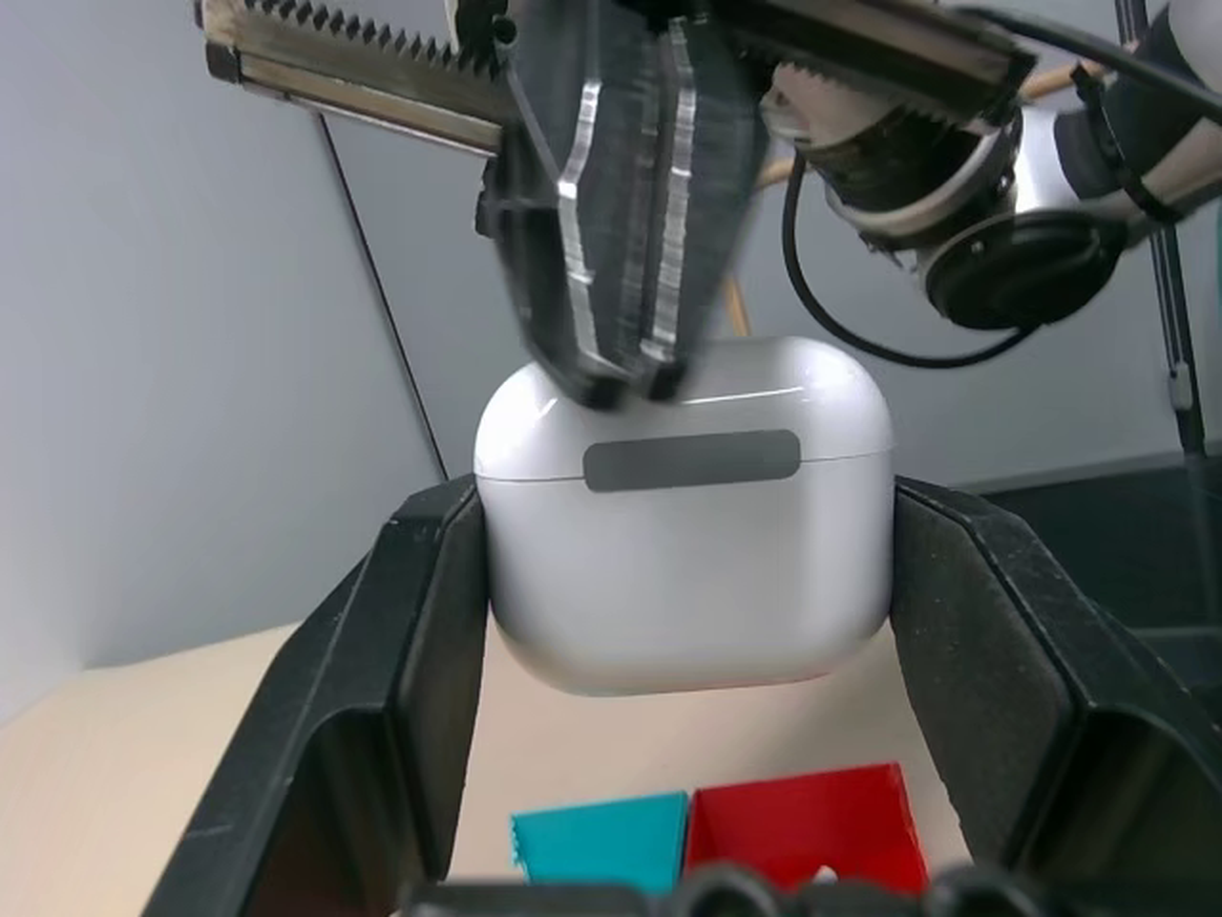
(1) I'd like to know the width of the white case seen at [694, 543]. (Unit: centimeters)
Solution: Looks like 4.8cm.
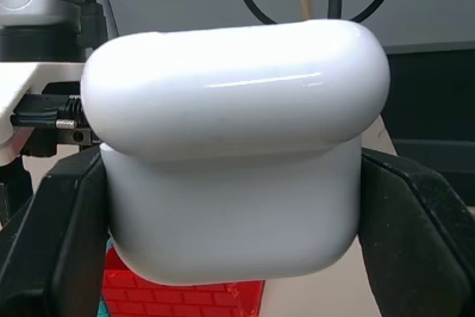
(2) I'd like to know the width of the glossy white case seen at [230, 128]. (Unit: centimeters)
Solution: Looks like 4.6cm.
